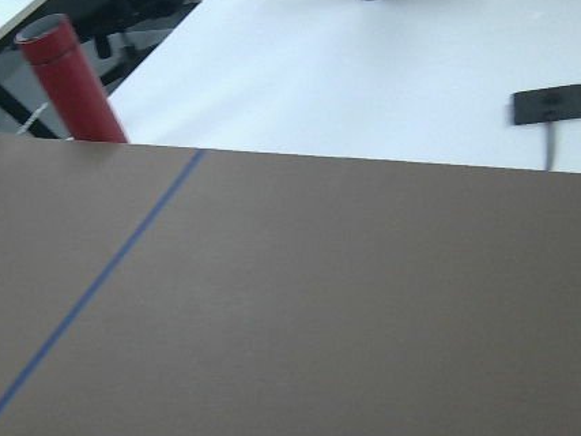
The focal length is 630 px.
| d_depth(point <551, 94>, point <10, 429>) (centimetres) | 24 |
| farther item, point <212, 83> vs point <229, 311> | point <212, 83> |
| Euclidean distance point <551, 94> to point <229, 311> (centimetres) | 42 |
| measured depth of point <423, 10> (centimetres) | 89 |
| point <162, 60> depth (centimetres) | 99 |
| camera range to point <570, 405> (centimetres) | 37 |
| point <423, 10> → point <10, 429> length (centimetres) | 73 |
